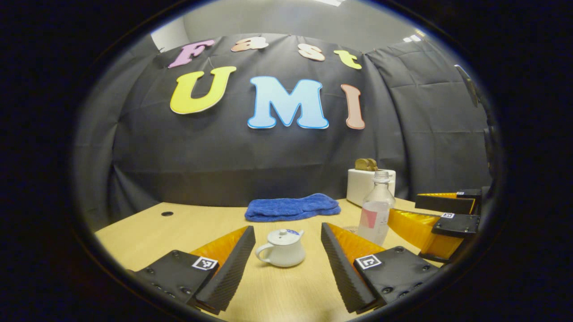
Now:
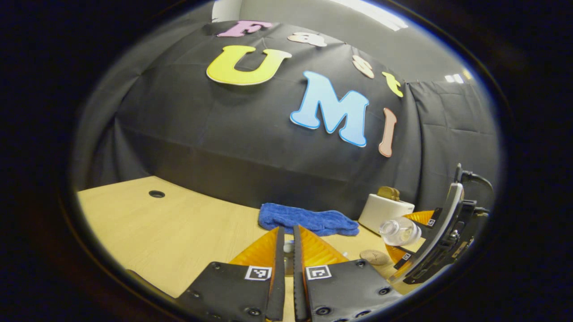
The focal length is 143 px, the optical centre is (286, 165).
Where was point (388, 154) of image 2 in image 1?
[360, 126]
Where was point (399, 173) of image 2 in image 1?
[380, 141]
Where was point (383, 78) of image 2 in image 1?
[336, 56]
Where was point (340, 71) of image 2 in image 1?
[286, 65]
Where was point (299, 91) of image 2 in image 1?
[251, 98]
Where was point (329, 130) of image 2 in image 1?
[287, 124]
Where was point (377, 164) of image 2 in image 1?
[351, 139]
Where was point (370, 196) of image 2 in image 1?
[349, 171]
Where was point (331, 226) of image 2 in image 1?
[309, 208]
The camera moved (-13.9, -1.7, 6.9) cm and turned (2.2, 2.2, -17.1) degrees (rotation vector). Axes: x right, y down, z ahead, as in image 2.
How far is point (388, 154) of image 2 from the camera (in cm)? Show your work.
In image 1: (360, 126)
Lens distortion: too large to triangulate
Estimated depth ≈ 64.5 cm
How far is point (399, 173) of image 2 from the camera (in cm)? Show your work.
In image 1: (380, 141)
Lens distortion: too large to triangulate
Estimated depth ≈ 66.7 cm
